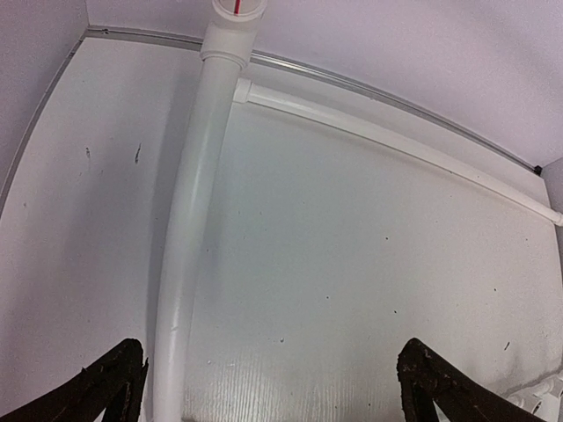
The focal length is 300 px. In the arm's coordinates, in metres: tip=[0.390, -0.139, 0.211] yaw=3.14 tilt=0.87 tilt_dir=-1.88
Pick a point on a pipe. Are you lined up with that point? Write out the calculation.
Pipe: pixel (172, 316)
Spot straight below the gripper: (205, 329)
Offset right in the image ≈ -0.033 m
Offset up in the image ≈ 0.012 m
Image right, in the arm's axes = (cos(yaw), sin(yaw)) = (cos(3.14), sin(3.14)) = (-1.000, 0.002)
Image up, in the arm's axes = (-sin(yaw), cos(yaw)) = (-0.002, -1.000)
Move = offset right × image right + offset up × image up = -0.033 × (-1.000, 0.002) + 0.012 × (-0.002, -1.000) = (0.033, -0.012) m
Goal = tip + move = (0.390, -0.139) + (0.033, -0.012) = (0.423, -0.151) m
Distance to move = √(0.033² + (-0.012)²) = 0.035 m
Lined up (within 0.02 m)? 0.035 ≥ 0.02, so no
